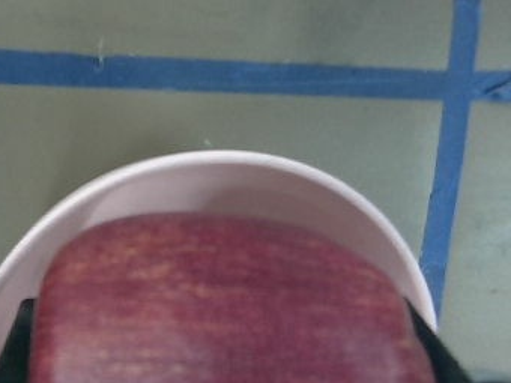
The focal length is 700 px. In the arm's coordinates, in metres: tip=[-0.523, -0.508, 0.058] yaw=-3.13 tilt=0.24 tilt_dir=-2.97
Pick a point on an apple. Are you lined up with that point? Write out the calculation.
Apple: pixel (232, 373)
Where the gripper would land: (213, 334)
Gap right in the picture ≈ -0.010 m (measured in the arm's xy plane; from this camera angle, the point appears right of the landing spot)
Gap up in the picture ≈ 0.013 m (measured in the arm's xy plane; from this camera angle, the point appears below the landing spot)
Picture right, in the arm's axes = (cos(yaw), sin(yaw)) = (cos(-3.13), sin(-3.13)) = (-1.000, -0.012)
Picture up, in the arm's axes = (-sin(yaw), cos(yaw)) = (0.012, -1.000)
Move = gap right × picture right + gap up × picture up = -0.010 × (-1.000, -0.012) + 0.013 × (0.012, -1.000) = (0.010, -0.013) m
Goal = tip + move = (-0.523, -0.508) + (0.010, -0.013) = (-0.513, -0.521) m
Distance to move = √(0.010² + (-0.013)²) = 0.016 m
Lined up (within 0.02 m)? 0.016 < 0.02, so yes
